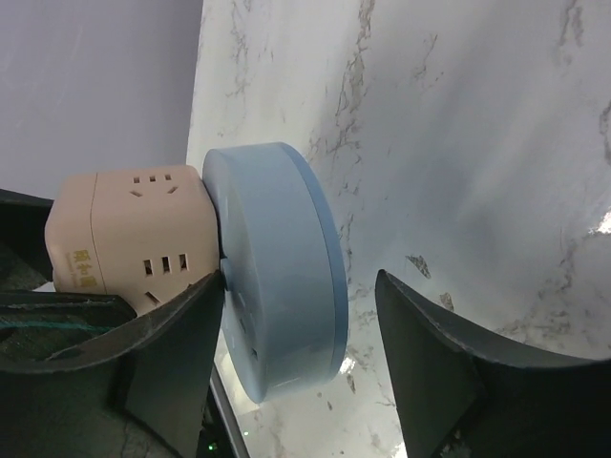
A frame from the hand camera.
Which way should the wrist camera pan, right or left, to bring the cube at [123, 239] to the middle of the image?
A) left B) right
Answer:
A) left
After a 90-degree clockwise rotation of the image, is the blue disc positioned below or above the cube at [123, 239]?
A) above B) below
Answer:
B) below
